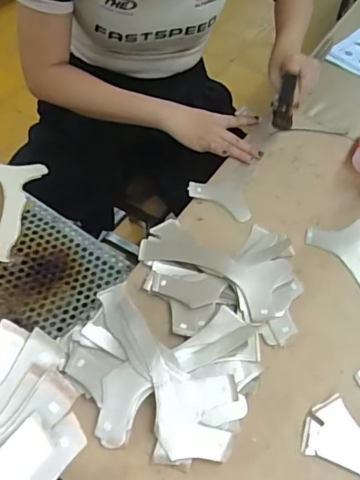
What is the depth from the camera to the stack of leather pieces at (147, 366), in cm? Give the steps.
Opposite edges: (61, 340), (232, 437)
Actual size parallel to the image plane ~ 21.3 cm
Apparent size = sqrt((232 - 61)**2 + (437 - 340)**2) = 197 px
Focal length ~ 480 px
Distance from the camera = focal length * actual size / apparent size = 480 * 21.3 / 197 = 51.9 cm
